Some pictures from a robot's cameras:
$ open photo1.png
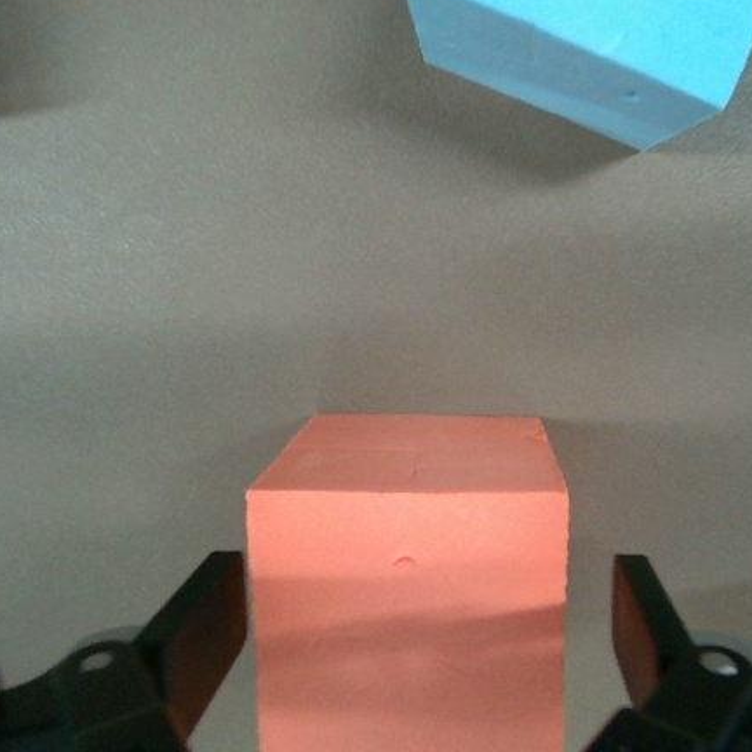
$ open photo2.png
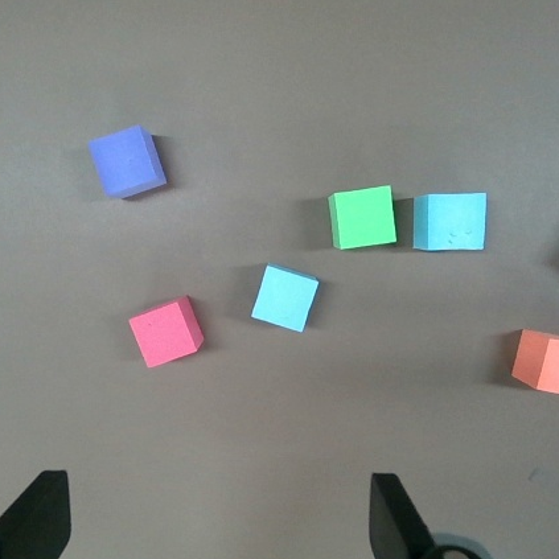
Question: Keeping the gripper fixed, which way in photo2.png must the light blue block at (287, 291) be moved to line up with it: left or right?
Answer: left

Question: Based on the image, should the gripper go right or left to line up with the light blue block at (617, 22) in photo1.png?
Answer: right

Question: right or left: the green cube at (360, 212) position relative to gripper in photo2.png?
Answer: right

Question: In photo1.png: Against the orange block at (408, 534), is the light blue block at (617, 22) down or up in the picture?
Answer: up

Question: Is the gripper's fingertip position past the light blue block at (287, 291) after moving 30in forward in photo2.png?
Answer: yes

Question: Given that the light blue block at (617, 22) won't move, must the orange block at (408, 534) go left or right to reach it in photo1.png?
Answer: right

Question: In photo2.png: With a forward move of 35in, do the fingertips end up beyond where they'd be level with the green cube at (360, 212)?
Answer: yes

